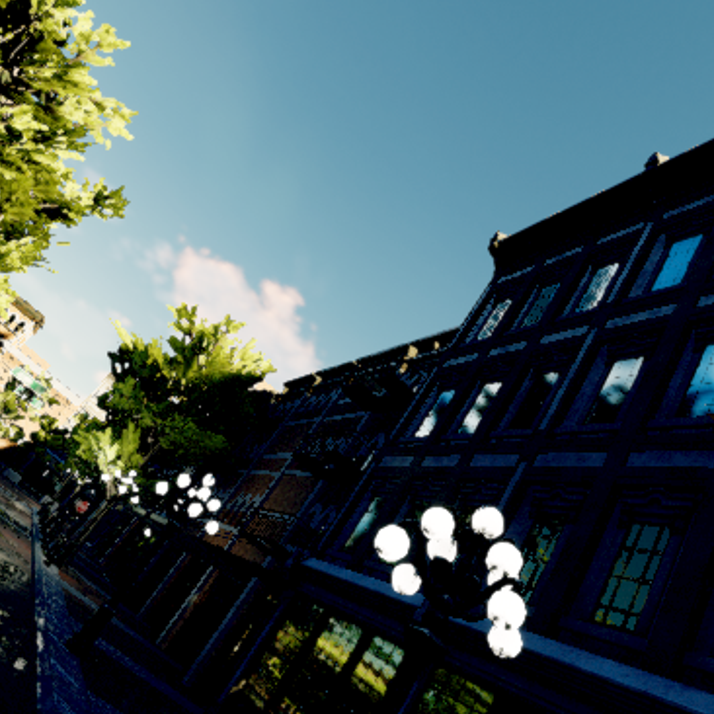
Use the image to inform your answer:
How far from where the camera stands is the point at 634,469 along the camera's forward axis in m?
8.21

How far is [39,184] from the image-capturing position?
21.0 metres

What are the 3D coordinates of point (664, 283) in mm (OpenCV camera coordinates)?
(5408, -1300, 11073)

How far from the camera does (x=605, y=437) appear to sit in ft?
29.8

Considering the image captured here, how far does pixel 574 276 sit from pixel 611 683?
9.07 meters

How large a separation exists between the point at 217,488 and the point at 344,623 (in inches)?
720

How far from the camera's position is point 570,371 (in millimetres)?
11007

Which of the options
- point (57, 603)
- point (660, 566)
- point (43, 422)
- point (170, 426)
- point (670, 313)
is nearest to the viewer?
point (660, 566)

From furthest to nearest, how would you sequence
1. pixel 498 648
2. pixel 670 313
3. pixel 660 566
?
pixel 670 313 → pixel 660 566 → pixel 498 648

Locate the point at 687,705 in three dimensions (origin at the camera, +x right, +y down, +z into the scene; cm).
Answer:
(286, 301, 555)

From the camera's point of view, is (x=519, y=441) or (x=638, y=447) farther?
(x=519, y=441)

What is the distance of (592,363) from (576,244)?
15.3 feet

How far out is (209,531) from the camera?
12.0 metres

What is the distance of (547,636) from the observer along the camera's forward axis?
7467 millimetres

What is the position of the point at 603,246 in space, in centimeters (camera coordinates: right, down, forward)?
(531, -239, 1348)

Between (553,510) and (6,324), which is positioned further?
(6,324)

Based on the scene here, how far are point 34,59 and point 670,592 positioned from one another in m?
15.9

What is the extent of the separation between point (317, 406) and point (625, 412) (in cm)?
1762

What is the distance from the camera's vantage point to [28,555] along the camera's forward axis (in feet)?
62.7

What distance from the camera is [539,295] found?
48.0 feet

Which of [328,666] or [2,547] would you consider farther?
[2,547]

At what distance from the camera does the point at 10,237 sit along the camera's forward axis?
70.7 feet

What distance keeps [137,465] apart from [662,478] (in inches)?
717
